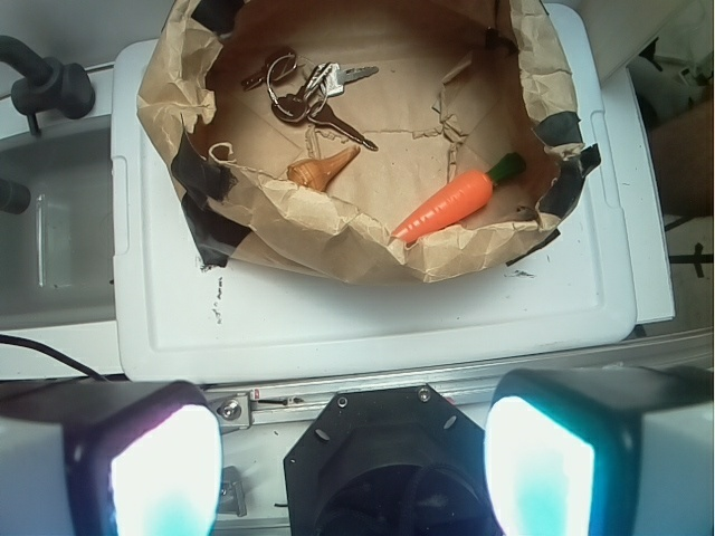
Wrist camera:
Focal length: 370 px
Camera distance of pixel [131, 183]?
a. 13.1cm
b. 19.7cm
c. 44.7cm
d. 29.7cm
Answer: d
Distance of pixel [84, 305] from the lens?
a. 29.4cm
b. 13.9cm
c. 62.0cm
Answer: a
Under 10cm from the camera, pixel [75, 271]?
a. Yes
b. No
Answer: b
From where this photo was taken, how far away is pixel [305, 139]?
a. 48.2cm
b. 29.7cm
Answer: b
